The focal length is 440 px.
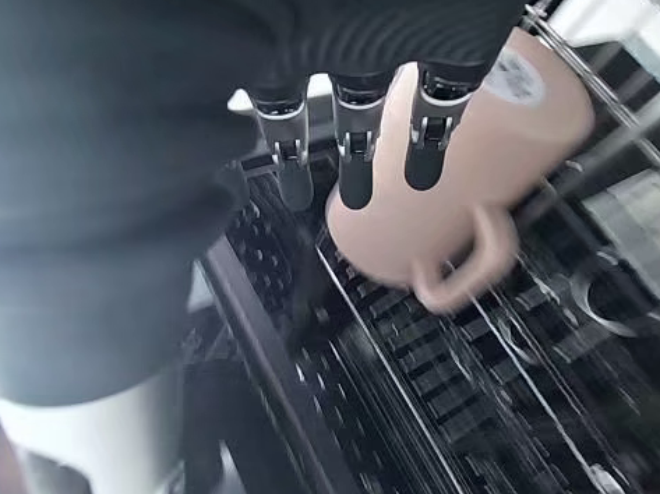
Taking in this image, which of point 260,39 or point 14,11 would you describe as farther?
point 260,39

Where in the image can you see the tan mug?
(479, 158)

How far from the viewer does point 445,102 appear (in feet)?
0.409

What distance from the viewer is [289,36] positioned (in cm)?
6.7

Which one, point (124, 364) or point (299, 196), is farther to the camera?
point (299, 196)

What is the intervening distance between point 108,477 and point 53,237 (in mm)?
92

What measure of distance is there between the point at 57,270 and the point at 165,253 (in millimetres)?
15

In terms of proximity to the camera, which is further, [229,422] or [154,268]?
[229,422]

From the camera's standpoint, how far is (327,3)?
64 millimetres

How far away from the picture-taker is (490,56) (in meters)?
0.089

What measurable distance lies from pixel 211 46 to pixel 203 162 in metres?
0.017

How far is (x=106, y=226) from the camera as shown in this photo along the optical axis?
0.201 feet

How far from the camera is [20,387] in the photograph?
8.2cm

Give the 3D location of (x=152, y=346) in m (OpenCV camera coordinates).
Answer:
(-0.038, 0.021, 0.093)

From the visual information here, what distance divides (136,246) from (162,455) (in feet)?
0.293

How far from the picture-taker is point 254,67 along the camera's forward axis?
65 millimetres

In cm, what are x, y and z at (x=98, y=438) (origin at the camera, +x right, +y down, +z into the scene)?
(-5.7, 4.7, 10.6)

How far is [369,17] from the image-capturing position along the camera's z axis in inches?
2.73
